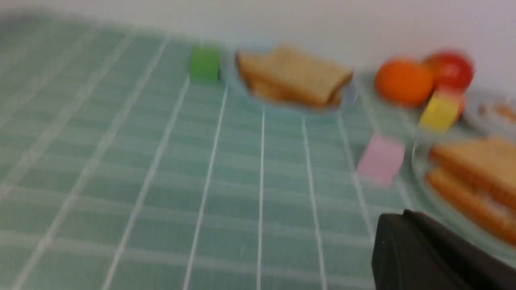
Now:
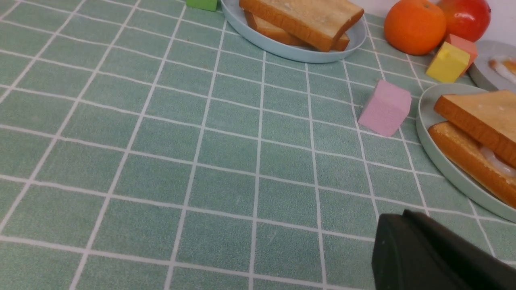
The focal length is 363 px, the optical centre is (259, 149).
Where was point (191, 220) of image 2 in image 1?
[197, 269]
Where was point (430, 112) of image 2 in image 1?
[424, 161]
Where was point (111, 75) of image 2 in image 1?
[122, 141]
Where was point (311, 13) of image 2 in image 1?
[303, 77]
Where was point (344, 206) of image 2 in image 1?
[346, 252]
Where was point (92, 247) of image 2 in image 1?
out of view
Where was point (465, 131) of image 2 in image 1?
[459, 175]
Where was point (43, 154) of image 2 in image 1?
[60, 213]
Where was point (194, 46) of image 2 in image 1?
[198, 112]
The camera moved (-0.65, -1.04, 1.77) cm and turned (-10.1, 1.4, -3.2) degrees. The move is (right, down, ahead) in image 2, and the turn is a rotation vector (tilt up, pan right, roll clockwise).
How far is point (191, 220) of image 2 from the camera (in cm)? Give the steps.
Same point in image 1: (197, 269)
Lens distortion: small
Corrected for the turn = (197, 269) rotated by (10.1, -1.4, 3.2) degrees = (186, 198)
Parallax in y = 198 - 220 = -22 px
Pixels from centre = 198 - 149 = 49 px
Depth = (focal length * move down - pixels from centre * move ahead) / parallax = (363 * (-1.04) - 49 * 1.77) / (-22) = (-377.52 - 86.73) / (-22) = -464.25 / (-22) = 21.1 cm
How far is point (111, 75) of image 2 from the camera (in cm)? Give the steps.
Same point in image 1: (122, 141)
Lens distortion: small
Corrected for the turn = (122, 141) rotated by (10.1, -1.4, 3.2) degrees = (111, 67)
Parallax in y = 67 - 75 = -8 px, too small to triangulate
Estimated depth: about 28.5 cm
